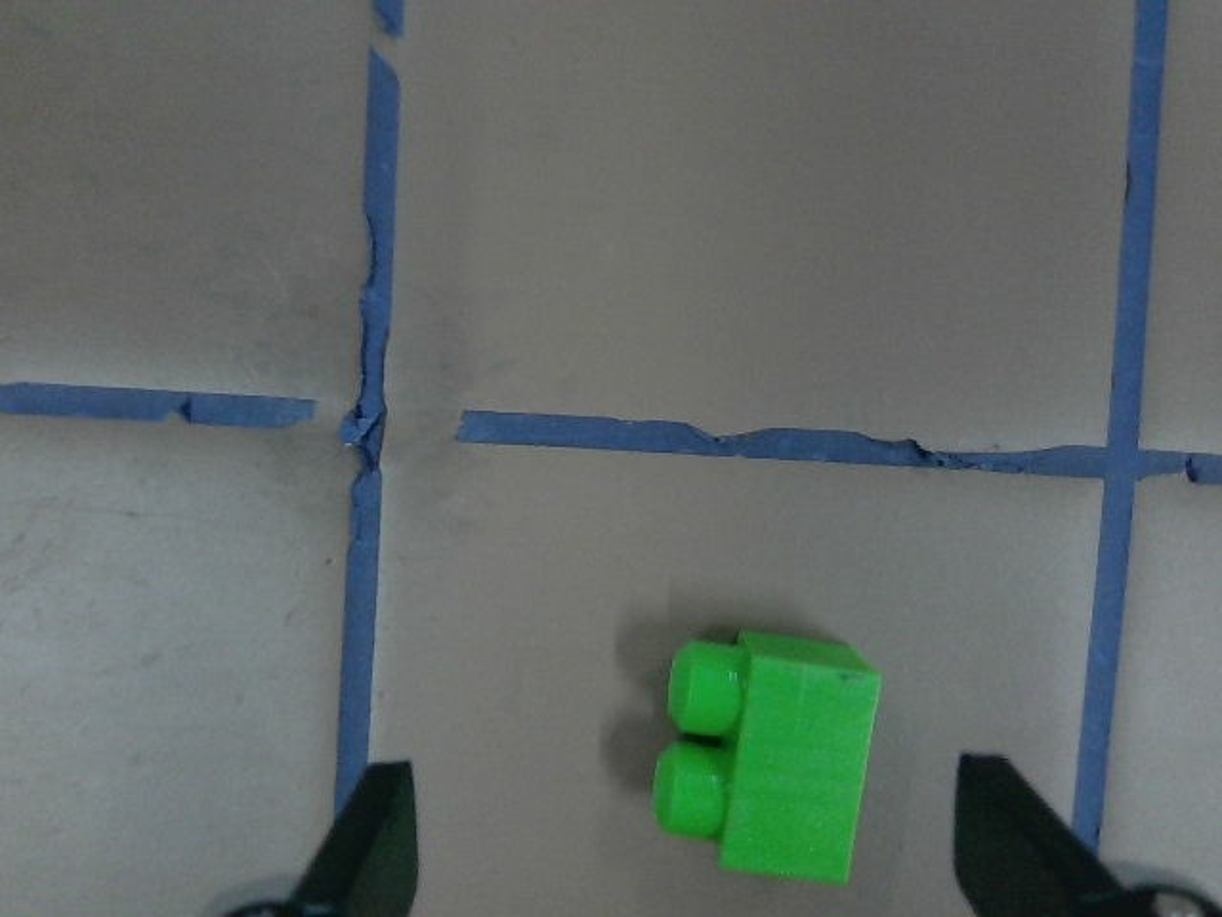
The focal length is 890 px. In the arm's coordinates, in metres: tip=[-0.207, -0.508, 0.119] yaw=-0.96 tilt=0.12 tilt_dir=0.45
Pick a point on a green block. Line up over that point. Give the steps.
Green block: pixel (766, 784)
Where the gripper would land: (646, 642)
Gap right in the image ≈ 0.031 m
Gap up in the image ≈ -0.034 m
Image right, in the arm's axes = (cos(yaw), sin(yaw)) = (cos(-0.96), sin(-0.96)) = (0.574, -0.819)
Image up, in the arm's axes = (-sin(yaw), cos(yaw)) = (0.819, 0.574)
Move = gap right × image right + gap up × image up = 0.031 × (0.574, -0.819) + (-0.034) × (0.819, 0.574) = (-0.010, -0.045) m
New position = tip + move = (-0.207, -0.508) + (-0.010, -0.045) = (-0.217, -0.553) m
Length of the move = √((-0.010)² + (-0.045)²) = 0.046 m
Lined up before moving (within 0.02 m)? 0.046 ≥ 0.02, so no
